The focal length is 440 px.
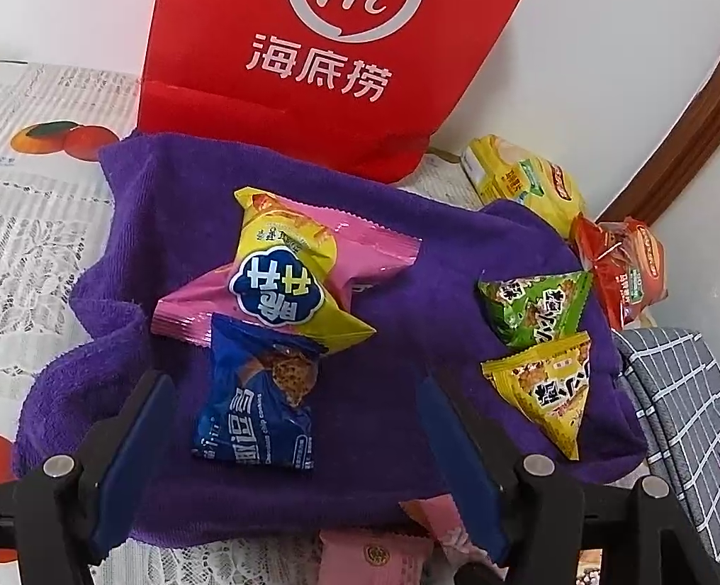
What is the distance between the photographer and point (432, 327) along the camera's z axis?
27.4cm

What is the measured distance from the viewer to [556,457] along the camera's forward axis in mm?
246

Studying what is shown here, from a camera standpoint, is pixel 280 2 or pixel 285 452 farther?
pixel 280 2

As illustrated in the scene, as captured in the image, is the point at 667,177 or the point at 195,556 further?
the point at 667,177

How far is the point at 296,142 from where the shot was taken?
29.8 cm

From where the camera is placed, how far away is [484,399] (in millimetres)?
255

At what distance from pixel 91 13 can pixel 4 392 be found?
0.32 m

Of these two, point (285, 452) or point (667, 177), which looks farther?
point (667, 177)

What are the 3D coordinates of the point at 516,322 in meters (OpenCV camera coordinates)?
(0.102, 0.020, 0.271)

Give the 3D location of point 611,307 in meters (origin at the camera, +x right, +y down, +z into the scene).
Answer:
(0.253, 0.018, 0.386)

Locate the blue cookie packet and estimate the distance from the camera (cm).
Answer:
(260,398), 17.1 cm

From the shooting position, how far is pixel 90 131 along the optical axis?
0.838ft

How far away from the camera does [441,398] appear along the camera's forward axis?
0.10 metres

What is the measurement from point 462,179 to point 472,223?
5.53 inches

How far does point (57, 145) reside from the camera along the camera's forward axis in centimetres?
23.3

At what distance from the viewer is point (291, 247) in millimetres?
176

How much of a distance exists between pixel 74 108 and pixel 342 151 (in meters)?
0.21
